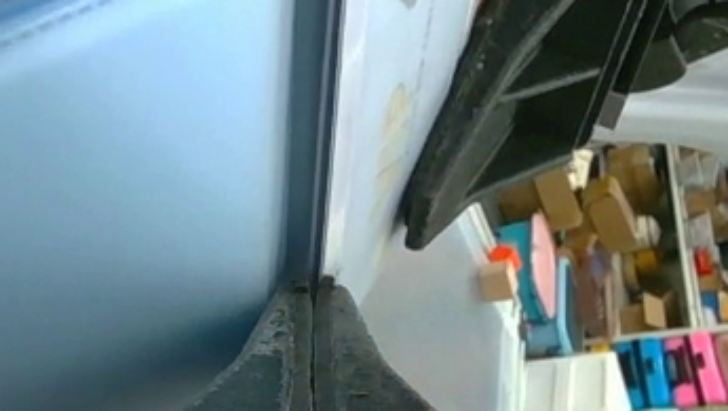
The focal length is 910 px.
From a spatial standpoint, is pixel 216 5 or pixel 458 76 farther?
pixel 458 76

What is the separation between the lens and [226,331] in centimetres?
13.5

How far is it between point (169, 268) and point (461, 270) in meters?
0.758

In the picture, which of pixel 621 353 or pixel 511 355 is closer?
pixel 511 355

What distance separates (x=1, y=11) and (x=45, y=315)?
0.122 ft

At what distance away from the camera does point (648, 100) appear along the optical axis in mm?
479

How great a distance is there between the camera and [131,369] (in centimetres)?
12.1

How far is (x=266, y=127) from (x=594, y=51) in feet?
0.415

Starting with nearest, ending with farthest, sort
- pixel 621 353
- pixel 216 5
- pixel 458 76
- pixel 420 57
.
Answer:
pixel 216 5, pixel 420 57, pixel 458 76, pixel 621 353

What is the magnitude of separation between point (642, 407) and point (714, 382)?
343 mm

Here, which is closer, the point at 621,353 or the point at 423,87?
the point at 423,87

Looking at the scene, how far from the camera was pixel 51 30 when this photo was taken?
3.33 inches

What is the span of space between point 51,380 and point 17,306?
0.015 meters

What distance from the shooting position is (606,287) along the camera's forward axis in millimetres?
4629

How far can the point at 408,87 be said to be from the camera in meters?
0.156

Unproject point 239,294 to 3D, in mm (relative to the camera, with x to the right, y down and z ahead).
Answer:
(-18, 13, 132)

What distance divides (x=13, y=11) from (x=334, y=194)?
6.6cm

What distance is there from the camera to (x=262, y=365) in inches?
4.08

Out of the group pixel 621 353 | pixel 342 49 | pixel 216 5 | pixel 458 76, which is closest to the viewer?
pixel 216 5

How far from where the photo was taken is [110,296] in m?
0.110

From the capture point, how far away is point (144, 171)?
10.4 centimetres

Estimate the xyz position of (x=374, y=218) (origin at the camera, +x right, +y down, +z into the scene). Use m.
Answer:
(0.002, 0.002, 0.164)

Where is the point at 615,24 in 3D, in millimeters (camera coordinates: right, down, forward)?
(59, -43, 220)
